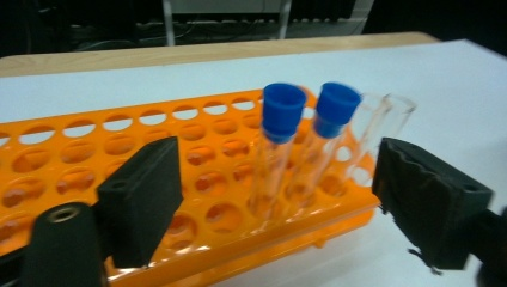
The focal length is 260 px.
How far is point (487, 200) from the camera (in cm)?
6.2
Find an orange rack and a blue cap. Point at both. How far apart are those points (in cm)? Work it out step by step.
Orange rack: pixel (63, 151), depth ≈ 15.2 cm
Blue cap: pixel (283, 96), depth ≈ 9.6 cm
Difference across the image ≈ 12.5 cm
Depth difference = 15.2 - 9.6 = 5.6 cm
Distance = √(difference across the image² + depth difference²) = √(12.5² + 5.6²) = 13.7 cm
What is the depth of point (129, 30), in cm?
143.8
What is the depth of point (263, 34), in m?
2.008
